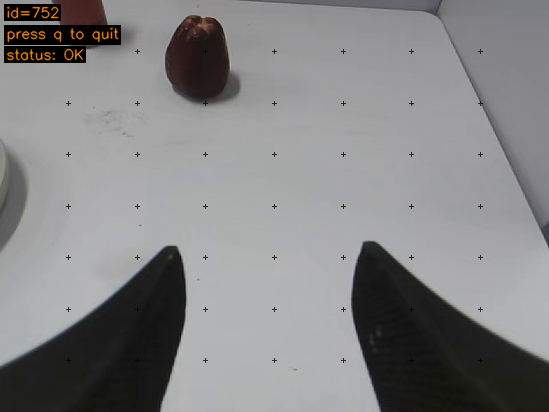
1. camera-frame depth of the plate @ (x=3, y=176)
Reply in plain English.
It's about 0.368 m away.
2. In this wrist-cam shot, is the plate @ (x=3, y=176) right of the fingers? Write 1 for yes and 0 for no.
0
